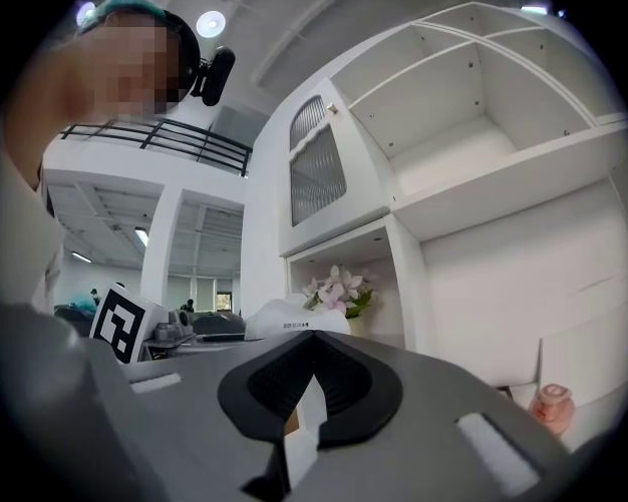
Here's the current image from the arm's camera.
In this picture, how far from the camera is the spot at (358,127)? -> 27.2 centimeters
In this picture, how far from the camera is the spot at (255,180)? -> 156.8 centimeters
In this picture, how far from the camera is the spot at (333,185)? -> 29.3 centimeters
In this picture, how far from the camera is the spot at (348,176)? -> 26.2 centimeters
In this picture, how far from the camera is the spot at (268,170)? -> 128.0 centimeters
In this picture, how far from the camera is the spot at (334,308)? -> 27.9 centimeters
